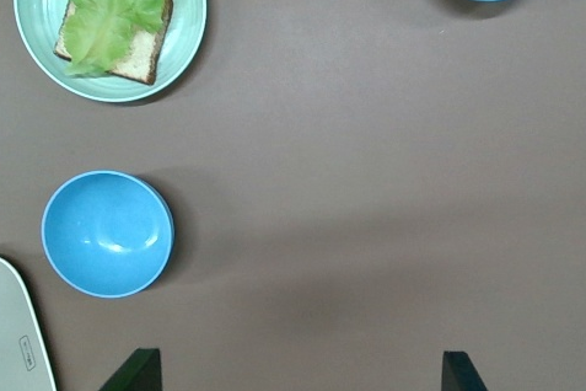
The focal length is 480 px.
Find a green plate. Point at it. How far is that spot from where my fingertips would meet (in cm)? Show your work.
Where the fingertips would meet: pixel (304, 361), depth ≈ 16.4 cm
Green plate: pixel (39, 4), depth ≈ 49.5 cm
Forward = object depth - fingertip depth = 49.5 - 16.4 = 33.1 cm
Right of the fingertips ≈ -29.9 cm
Down from the fingertips ≈ -24.8 cm
Total distance = sqrt(forward^2 + right^2 + down^2) = sqrt(33.1^2 + (-29.9)^2 + (-24.8)^2) = 51.0 cm
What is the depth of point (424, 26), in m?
0.513
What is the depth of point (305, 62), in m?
0.517
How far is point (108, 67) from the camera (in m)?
0.492
